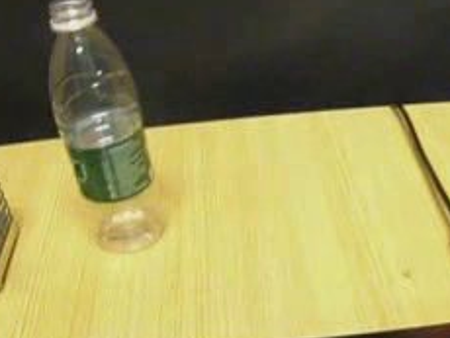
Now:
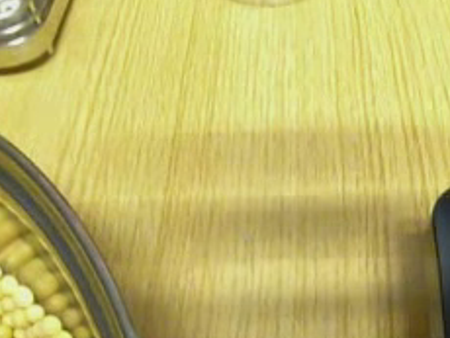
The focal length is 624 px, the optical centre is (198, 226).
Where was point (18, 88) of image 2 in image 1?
out of view
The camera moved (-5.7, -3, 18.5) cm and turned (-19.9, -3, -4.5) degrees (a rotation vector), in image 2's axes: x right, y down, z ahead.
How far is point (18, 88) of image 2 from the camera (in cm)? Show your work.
Same point in image 1: out of view, so can't triangulate
Depth ≈ 25.6 cm
